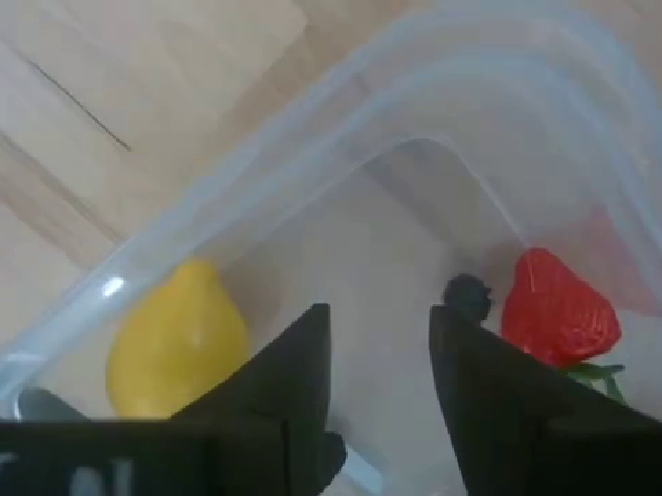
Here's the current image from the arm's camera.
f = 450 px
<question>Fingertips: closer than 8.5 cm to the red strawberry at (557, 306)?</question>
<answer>Yes.</answer>
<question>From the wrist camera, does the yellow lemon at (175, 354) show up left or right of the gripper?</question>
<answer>That's left.</answer>
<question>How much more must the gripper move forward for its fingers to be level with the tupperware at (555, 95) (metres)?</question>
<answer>Around 0.033 m forward.</answer>
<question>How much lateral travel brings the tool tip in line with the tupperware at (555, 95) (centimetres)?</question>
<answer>It comes to 4.5 cm right.</answer>
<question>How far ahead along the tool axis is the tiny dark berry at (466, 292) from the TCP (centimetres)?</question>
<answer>Close to 3.8 cm.</answer>
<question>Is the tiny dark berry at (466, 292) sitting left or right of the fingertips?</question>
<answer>Right, I think.</answer>
